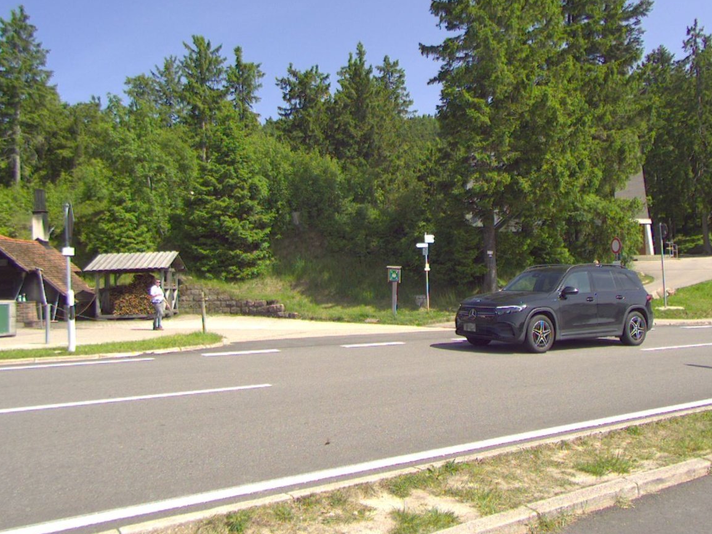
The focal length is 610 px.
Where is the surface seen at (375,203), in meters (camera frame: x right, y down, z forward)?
(1.12, -3.56, 35.19)

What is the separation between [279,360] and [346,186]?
26.5 m

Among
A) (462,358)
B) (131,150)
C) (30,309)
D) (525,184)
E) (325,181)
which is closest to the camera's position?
(462,358)

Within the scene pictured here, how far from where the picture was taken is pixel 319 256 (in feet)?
98.7

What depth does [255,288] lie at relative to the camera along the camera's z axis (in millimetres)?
28697

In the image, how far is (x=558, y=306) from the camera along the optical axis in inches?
468

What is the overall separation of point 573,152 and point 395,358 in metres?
20.9

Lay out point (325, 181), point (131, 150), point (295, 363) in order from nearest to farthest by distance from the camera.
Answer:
point (295, 363) → point (131, 150) → point (325, 181)

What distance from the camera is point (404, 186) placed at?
31946 millimetres

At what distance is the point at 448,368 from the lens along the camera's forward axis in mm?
8766

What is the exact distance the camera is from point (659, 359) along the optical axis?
9.97 metres

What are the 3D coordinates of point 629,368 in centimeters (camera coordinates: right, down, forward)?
(401, 144, 895)

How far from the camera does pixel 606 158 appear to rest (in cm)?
3176

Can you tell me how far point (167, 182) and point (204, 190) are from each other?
6.18 m

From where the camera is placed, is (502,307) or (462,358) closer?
(462,358)

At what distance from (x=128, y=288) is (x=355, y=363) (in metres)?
19.9

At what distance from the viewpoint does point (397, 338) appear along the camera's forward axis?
13.0 m

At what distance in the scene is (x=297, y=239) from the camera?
102ft

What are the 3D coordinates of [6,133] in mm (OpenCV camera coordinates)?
(-32439, -11917, 55604)

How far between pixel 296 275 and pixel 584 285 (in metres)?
18.4

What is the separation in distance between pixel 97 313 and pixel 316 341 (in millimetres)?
17791

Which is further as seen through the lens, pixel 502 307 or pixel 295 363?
pixel 502 307
